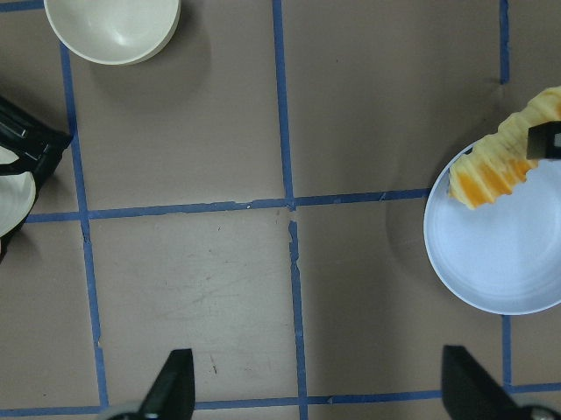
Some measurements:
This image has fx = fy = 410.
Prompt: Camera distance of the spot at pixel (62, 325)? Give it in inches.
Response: 19.1

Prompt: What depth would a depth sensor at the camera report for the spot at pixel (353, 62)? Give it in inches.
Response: 17.6

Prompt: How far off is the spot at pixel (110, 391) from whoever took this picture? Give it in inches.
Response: 19.4

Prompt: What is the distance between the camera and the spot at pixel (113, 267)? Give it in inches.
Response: 18.8

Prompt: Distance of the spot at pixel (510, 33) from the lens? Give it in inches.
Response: 17.3

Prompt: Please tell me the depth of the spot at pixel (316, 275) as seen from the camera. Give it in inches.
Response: 18.6

